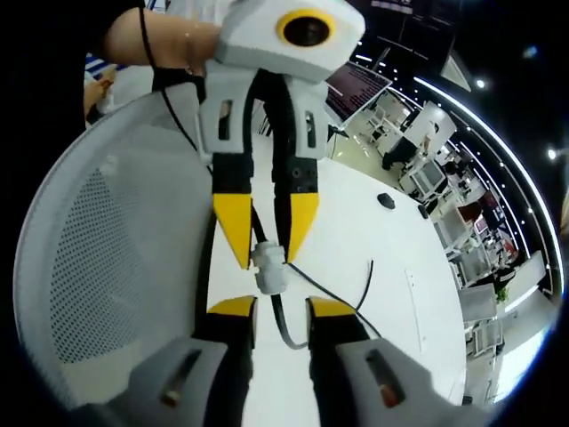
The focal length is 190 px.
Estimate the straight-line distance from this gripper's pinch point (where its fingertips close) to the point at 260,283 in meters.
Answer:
0.04

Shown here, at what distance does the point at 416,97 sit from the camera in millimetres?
3884

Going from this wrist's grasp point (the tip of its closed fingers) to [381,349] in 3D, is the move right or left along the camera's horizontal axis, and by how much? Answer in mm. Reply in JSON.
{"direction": "right", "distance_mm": 33}

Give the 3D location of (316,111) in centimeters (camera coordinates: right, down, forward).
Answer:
(2.2, -7.0, 11.1)

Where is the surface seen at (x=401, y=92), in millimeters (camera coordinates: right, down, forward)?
(3664, -3857, 4031)

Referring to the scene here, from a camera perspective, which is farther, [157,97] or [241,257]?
[157,97]

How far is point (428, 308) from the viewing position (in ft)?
1.46

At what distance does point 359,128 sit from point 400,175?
66.68 inches

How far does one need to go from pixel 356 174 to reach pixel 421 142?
3.08 m

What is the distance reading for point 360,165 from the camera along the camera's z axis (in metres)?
2.72

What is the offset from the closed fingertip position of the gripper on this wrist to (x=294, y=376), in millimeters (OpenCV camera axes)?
(14, 200, 95)

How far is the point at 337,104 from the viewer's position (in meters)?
0.55

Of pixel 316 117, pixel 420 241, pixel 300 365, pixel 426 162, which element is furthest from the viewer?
pixel 426 162

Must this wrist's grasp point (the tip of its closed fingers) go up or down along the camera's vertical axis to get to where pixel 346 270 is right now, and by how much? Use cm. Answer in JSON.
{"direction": "down", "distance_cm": 6.4}

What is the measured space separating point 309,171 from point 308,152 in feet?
0.04

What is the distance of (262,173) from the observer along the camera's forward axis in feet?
1.56

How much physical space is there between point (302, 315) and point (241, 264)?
252 millimetres

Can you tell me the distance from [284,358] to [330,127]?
0.59 meters

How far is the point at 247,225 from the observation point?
0.318 feet

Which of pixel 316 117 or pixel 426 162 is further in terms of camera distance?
pixel 426 162

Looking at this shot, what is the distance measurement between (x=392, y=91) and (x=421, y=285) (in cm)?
623.9

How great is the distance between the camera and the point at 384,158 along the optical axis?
3.20 meters

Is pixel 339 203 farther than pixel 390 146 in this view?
No

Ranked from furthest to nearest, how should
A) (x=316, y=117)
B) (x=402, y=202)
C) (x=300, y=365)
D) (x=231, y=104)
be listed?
(x=402, y=202)
(x=300, y=365)
(x=316, y=117)
(x=231, y=104)

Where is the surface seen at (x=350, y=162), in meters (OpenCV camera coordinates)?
(1.009, -0.807, 2.630)

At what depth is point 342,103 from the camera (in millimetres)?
529

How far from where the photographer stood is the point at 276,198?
12.2 cm
